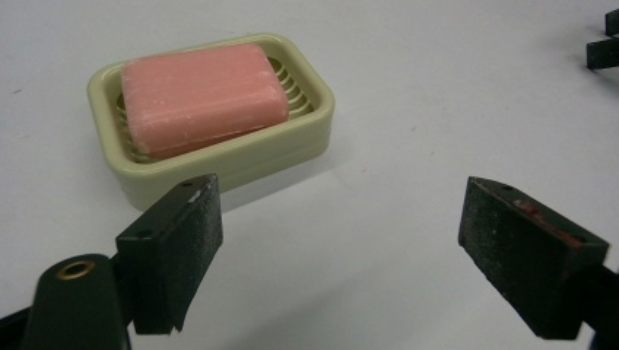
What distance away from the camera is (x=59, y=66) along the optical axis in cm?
21.4

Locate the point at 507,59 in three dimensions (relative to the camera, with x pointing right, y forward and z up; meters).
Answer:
(0.178, 0.283, 0.105)

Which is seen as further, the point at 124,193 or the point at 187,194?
the point at 124,193

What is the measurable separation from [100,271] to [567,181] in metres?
0.261

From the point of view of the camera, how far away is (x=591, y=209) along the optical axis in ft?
0.658

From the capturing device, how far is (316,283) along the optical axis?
0.155 m

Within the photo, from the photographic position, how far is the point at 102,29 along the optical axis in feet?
0.789

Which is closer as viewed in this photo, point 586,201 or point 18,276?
point 18,276

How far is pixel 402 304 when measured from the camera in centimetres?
15.4

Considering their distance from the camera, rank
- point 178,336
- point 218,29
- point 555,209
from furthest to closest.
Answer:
1. point 218,29
2. point 555,209
3. point 178,336

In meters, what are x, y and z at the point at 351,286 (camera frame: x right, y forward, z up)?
(0.020, 0.156, -0.055)

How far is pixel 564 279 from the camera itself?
0.207 feet

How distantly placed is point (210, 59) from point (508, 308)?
20.0cm

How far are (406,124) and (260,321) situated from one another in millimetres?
157

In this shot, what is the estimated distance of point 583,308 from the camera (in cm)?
6.4

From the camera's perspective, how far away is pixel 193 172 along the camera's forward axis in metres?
0.152

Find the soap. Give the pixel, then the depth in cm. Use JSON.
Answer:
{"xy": [200, 94], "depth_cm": 15.3}

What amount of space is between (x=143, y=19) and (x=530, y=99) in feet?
1.047
